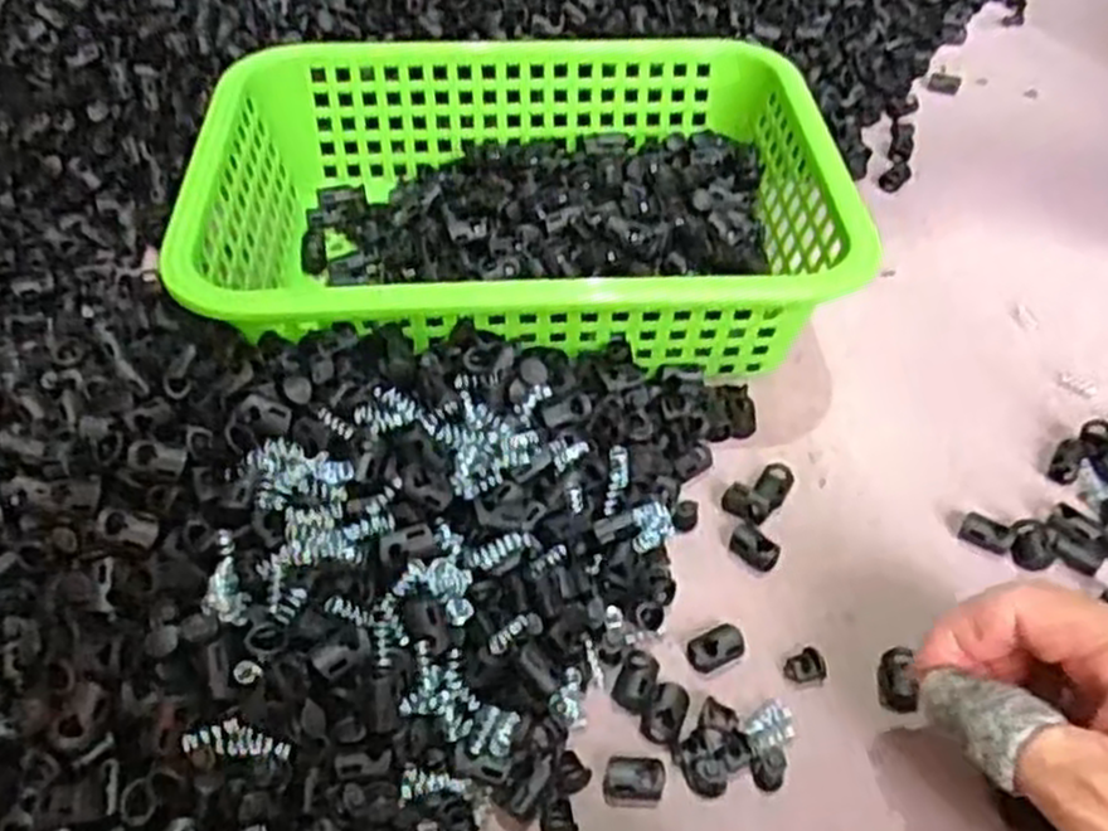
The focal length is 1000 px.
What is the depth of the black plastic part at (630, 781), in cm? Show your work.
Endpoints: (602, 781), (665, 781)
True size: about 2.1 cm
Size in pixels = 665 - 602 = 63 px
Depth = focal length * true size / size in pixels = 1000 * 2.1 / 63 = 33.3 cm
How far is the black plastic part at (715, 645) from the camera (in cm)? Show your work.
Endpoints: (687, 660), (743, 635)
True size: about 2.3 cm
Size in pixels = sqrt((743 - 687)^2 + (660 - 635)^2) = 61 px
Depth = focal length * true size / size in pixels = 1000 * 2.3 / 61 = 37.7 cm
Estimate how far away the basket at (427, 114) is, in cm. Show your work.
Endpoints: (165, 231), (878, 231)
True size: about 35.2 cm
Size in pixels = 878 - 165 = 713 px
Depth = focal length * true size / size in pixels = 1000 * 35.2 / 713 = 49.4 cm
